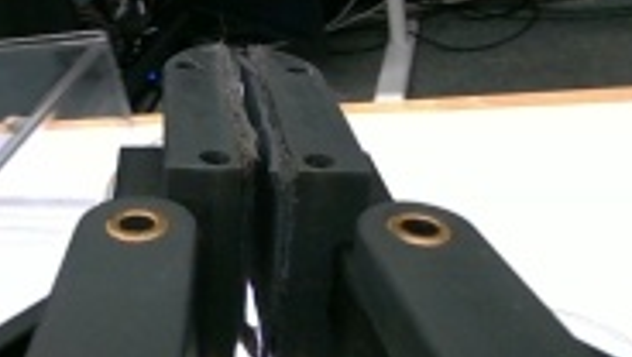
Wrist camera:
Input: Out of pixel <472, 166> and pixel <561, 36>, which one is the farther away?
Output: Pixel <561, 36>.
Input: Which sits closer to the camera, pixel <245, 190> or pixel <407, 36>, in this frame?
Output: Pixel <245, 190>.
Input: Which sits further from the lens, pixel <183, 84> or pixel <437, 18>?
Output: Pixel <437, 18>.
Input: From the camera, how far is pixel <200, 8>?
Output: ~2.04 m.
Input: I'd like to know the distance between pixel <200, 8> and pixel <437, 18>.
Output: ~0.64 m.
